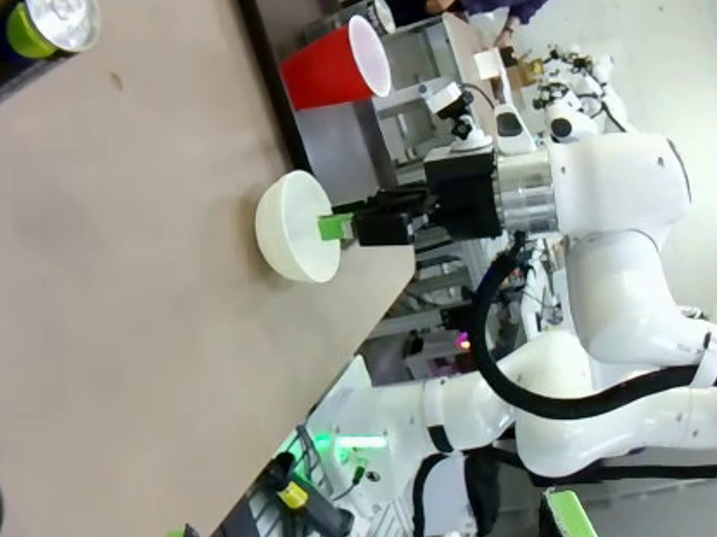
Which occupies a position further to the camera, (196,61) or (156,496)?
(196,61)

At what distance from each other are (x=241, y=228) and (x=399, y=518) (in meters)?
0.798

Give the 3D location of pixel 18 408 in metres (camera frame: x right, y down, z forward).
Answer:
(-0.217, 0.089, 0.353)

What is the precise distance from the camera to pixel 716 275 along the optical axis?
3990 millimetres

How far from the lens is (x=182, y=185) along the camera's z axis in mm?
593

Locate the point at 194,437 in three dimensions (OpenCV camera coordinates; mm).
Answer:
(-147, 152, 536)

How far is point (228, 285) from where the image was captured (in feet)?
2.116

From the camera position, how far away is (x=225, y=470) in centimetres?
56.8

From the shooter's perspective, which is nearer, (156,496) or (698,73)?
(156,496)

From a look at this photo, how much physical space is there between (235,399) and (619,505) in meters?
4.123

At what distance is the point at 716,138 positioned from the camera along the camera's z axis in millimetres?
3698

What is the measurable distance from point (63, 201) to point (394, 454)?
0.706 meters

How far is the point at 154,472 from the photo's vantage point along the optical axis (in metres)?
0.468

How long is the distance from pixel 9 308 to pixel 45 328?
0.117 feet

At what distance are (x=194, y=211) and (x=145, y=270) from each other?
0.105 metres

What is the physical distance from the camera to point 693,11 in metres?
3.474

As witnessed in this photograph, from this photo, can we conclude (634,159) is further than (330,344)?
No

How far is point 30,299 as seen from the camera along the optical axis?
15.05 inches

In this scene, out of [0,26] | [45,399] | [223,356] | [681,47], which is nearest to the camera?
[0,26]

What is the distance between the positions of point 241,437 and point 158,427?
133 mm

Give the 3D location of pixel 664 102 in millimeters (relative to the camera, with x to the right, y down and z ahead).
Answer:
(2029, -1104, 3729)

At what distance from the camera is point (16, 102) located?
39.0 centimetres

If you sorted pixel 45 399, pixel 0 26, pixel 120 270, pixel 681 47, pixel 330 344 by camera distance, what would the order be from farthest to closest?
pixel 681 47, pixel 330 344, pixel 120 270, pixel 45 399, pixel 0 26
